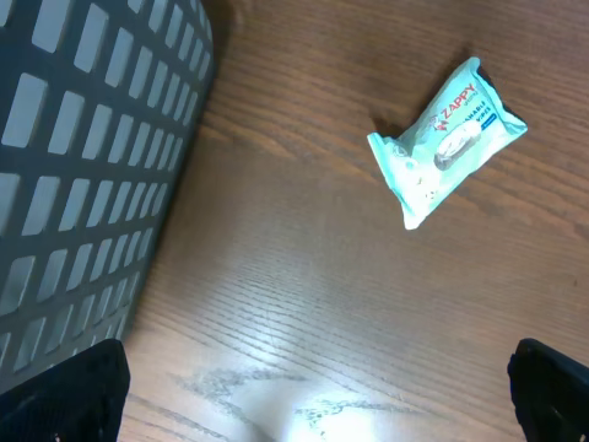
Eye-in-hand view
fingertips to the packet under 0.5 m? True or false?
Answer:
true
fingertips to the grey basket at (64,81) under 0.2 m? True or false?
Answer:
true
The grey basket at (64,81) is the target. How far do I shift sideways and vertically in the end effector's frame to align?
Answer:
left 0.100 m and up 0.053 m
